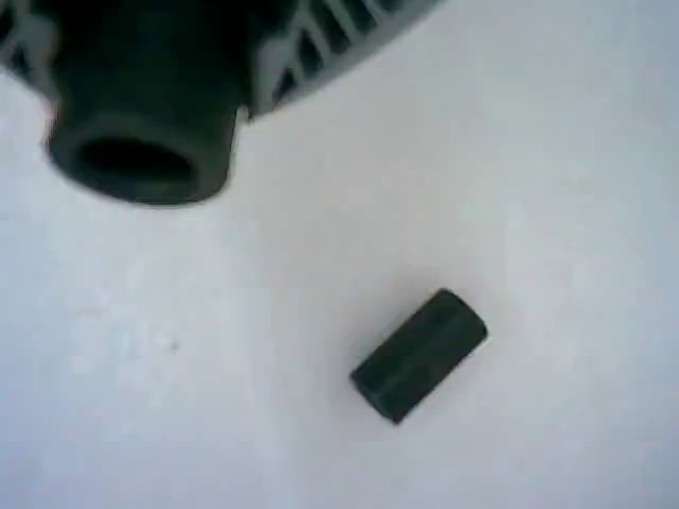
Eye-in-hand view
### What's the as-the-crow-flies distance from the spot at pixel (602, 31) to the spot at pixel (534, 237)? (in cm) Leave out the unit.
11.9

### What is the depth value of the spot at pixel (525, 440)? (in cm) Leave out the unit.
23.2

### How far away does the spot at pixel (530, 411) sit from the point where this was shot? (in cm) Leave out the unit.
23.4

